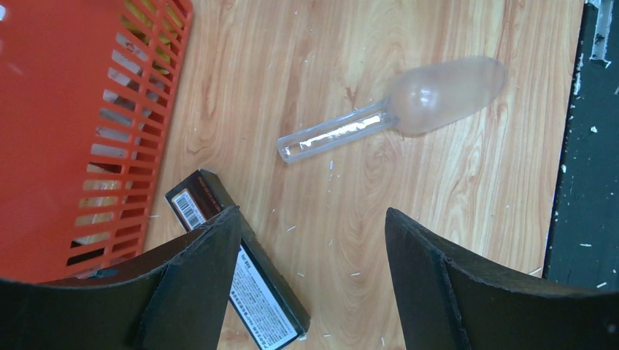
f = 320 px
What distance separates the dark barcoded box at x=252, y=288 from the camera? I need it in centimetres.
29.3
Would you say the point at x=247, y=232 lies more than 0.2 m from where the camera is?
yep
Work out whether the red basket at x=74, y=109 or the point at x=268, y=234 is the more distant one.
point at x=268, y=234
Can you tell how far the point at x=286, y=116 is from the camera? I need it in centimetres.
33.9
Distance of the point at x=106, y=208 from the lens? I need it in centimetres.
28.3
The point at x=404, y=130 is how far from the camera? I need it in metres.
0.318
